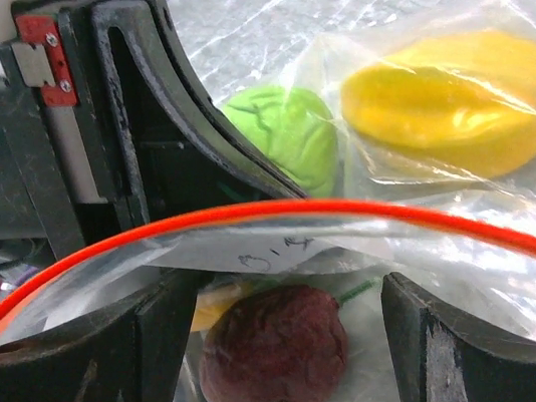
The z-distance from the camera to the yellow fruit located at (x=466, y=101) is 14.9 centimetres.
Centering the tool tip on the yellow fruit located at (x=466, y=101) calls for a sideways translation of 6.5 centimetres right.
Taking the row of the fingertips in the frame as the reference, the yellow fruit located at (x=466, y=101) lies above it.
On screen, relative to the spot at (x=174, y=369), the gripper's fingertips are higher.
